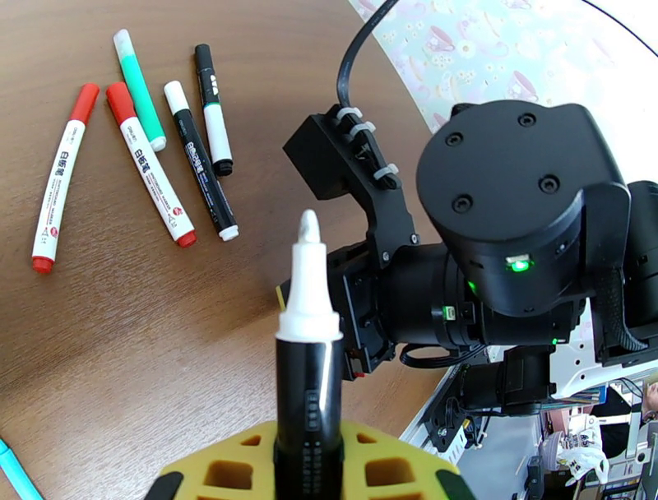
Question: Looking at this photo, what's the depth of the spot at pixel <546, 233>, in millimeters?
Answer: 76mm

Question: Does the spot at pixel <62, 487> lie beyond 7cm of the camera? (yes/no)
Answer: yes

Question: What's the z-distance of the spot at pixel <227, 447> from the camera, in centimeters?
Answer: 7cm

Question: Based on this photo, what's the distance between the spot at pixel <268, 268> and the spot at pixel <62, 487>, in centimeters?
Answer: 23cm

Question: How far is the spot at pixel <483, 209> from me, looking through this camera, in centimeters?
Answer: 9cm

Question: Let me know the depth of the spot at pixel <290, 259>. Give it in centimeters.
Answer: 29cm

